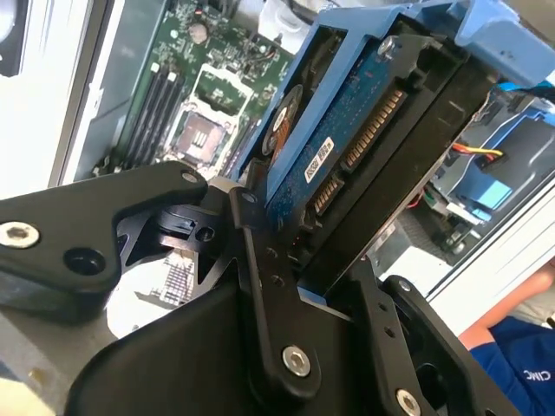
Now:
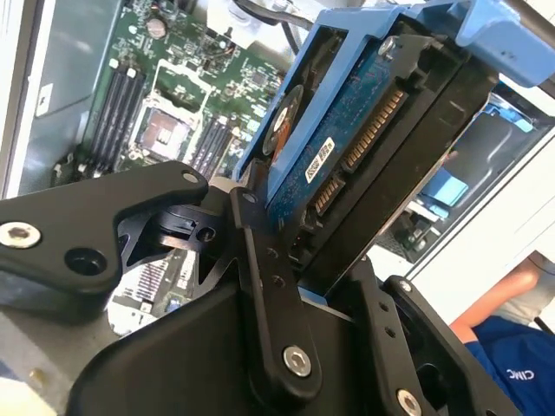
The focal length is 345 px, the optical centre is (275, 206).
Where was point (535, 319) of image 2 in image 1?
[547, 319]
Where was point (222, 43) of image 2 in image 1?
[262, 48]
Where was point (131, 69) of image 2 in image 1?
[172, 73]
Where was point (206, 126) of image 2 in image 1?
[242, 129]
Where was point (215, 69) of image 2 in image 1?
[254, 73]
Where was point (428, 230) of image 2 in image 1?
[468, 233]
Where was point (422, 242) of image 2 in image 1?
[461, 245]
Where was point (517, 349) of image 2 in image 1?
[532, 350]
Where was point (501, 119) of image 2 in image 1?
[545, 124]
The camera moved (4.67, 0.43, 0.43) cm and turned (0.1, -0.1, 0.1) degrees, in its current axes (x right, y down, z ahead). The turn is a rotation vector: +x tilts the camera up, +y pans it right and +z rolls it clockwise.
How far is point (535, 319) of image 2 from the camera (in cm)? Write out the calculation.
Match in image 1: (547, 319)
Lens distortion: small
Without the rotation = (547, 319) rotated by (-0.1, 0.1, -0.1) degrees = (548, 319)
Parallax in x = 548 - 535 = 13 px
Pixels from centre = 548 - 275 = 273 px
Depth = (focal length * move right - pixels from centre * move ahead) / parallax = (345 * 4.67 - 273 * 0.43) / 13 = (1611.15 - 117.39) / 13 = 1493.76 / 13 = 114.9 cm
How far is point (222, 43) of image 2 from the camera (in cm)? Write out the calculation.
Match in image 1: (262, 48)
Lens distortion: small
Without the rotation = (262, 48) rotated by (-0.1, 0.1, -0.1) degrees = (262, 49)
Parallax in x = 262 - 222 = 40 px
Pixels from centre = 262 - 275 = -13 px
Depth = (focal length * move right - pixels from centre * move ahead) / parallax = (345 * 4.67 - (-13) * 0.43) / 40 = (1611.15 - (-5.59)) / 40 = 1616.74 / 40 = 40.4 cm
